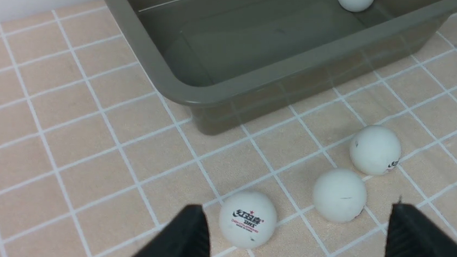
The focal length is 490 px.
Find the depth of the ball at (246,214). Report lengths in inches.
The depth is 12 inches.
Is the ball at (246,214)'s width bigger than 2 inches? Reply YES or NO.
NO
